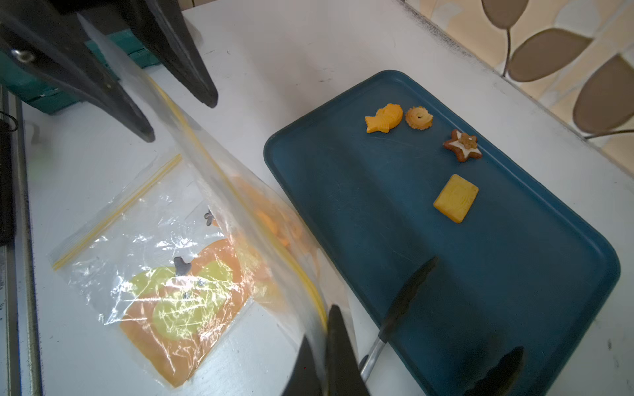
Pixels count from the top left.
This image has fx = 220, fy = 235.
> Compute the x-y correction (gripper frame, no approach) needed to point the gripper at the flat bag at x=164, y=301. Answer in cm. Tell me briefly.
You'd move 17.0 centimeters left and 11.4 centimeters down.
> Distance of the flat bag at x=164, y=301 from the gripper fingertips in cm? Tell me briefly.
About 22.9 centimeters from the flat bag at x=164, y=301.
